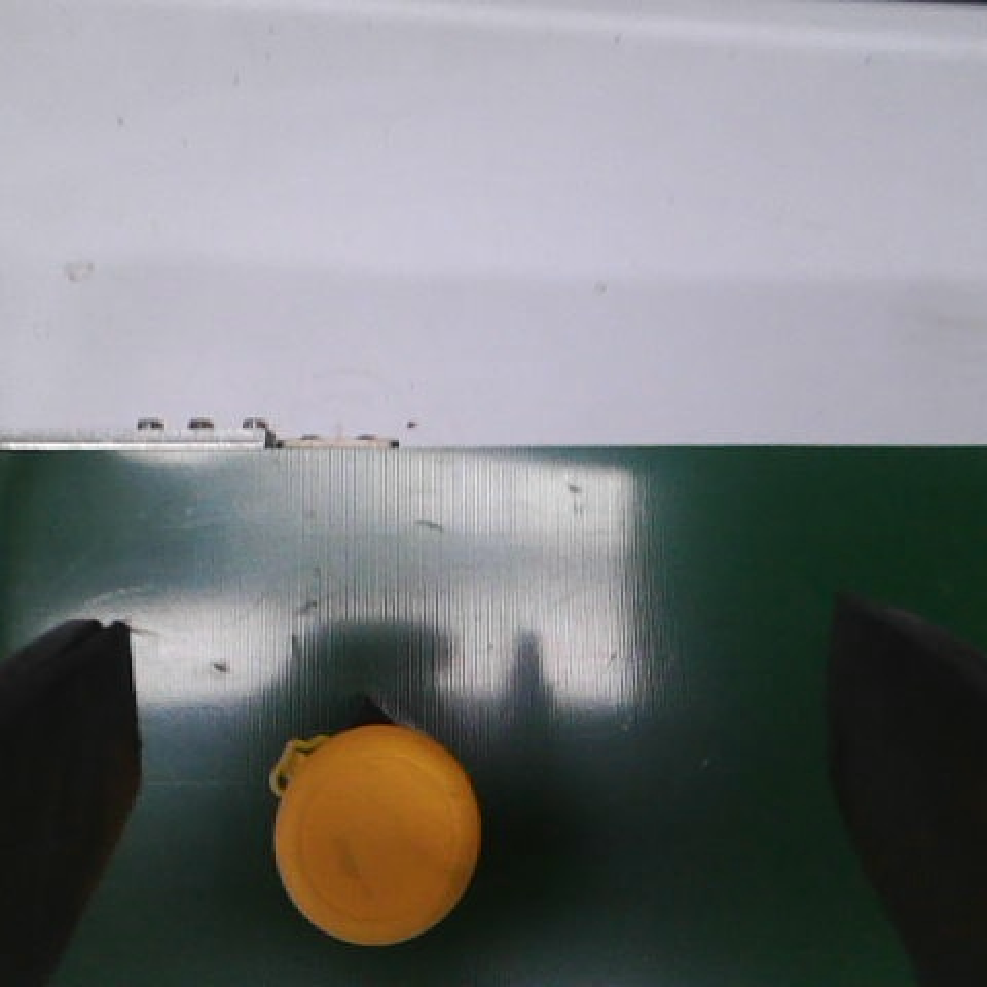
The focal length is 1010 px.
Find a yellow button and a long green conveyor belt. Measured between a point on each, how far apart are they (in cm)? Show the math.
Yellow button: pixel (379, 821), depth ≈ 17.6 cm
Long green conveyor belt: pixel (597, 622), depth ≈ 26.6 cm
Difference in the image plane ≈ 5.2 cm
Depth difference = 26.6 − 17.6 = 9.0 cm
Distance = √(difference in the image plane² + depth difference²) = √(5.2² + 9.0²) = 10.4 cm
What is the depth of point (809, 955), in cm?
25.4
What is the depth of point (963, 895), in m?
0.079
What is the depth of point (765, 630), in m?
0.269
